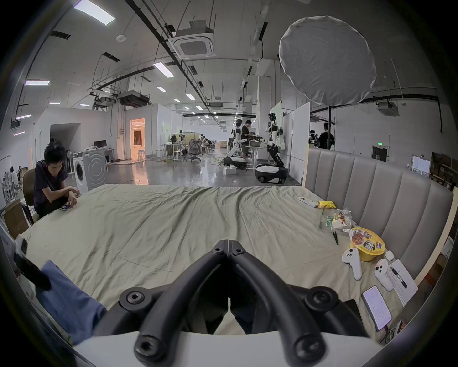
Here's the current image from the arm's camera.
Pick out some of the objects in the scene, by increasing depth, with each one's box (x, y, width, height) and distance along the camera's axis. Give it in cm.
clear plastic bag: [318, 209, 35, 23], 55.3 cm
yellow snack packet: [318, 201, 19, 8], 68.0 cm
office chair: [188, 139, 14, 23], 507.3 cm

